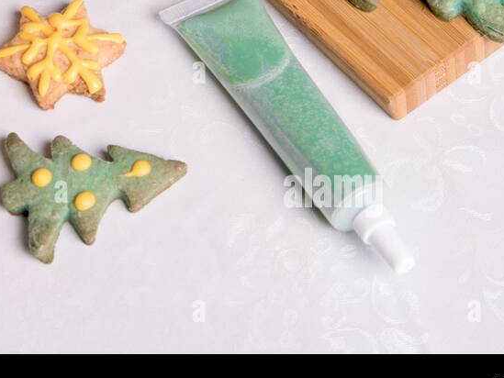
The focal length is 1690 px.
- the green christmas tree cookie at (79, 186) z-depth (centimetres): 64.7
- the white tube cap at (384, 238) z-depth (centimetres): 62.8
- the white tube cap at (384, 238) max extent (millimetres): 28
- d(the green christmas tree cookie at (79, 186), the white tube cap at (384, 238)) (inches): 4.6
